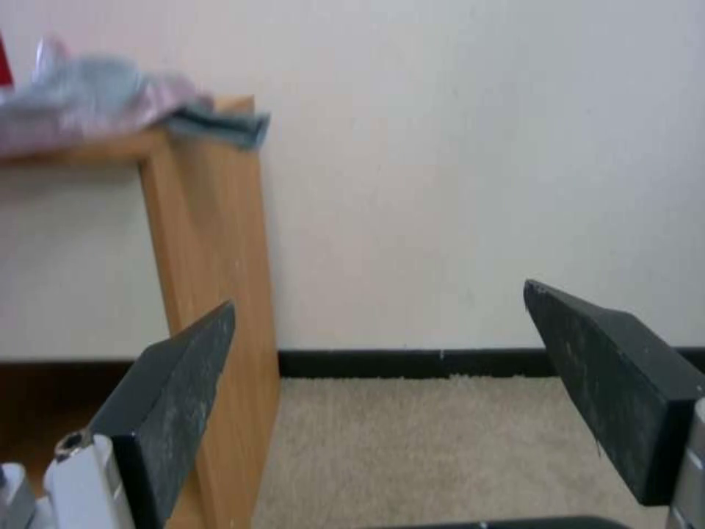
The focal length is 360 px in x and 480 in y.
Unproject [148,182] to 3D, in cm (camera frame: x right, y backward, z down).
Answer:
(-17.3, -30.3, -5.4)

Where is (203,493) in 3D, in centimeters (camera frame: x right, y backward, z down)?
(-17.2, -41.2, 19.6)

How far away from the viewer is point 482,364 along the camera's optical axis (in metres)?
0.79

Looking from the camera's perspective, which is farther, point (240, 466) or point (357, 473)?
point (357, 473)

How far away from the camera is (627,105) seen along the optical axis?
24.64 inches

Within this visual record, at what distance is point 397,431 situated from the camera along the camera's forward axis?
68.6 cm

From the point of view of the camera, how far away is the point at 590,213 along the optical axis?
26.90 inches

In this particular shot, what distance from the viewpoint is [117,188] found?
0.998 ft

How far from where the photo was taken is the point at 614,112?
2.067ft

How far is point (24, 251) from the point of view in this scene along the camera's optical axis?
32.9 cm

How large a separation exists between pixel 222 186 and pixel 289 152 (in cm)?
21.4

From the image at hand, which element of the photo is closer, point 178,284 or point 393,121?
point 178,284

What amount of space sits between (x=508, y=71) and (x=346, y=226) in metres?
0.35

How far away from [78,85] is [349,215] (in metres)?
0.45

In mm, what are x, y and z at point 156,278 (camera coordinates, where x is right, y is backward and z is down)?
(-182, -332, 8)

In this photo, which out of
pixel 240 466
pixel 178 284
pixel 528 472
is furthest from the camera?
pixel 528 472

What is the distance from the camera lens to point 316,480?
0.61 m

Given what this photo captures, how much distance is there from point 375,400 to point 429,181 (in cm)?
34.9

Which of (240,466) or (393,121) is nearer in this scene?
(240,466)

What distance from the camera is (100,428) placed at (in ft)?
0.24

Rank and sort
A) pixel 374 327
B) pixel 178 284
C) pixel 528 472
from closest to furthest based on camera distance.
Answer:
pixel 178 284
pixel 528 472
pixel 374 327

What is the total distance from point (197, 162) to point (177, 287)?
0.11 m

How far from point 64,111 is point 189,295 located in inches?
6.00
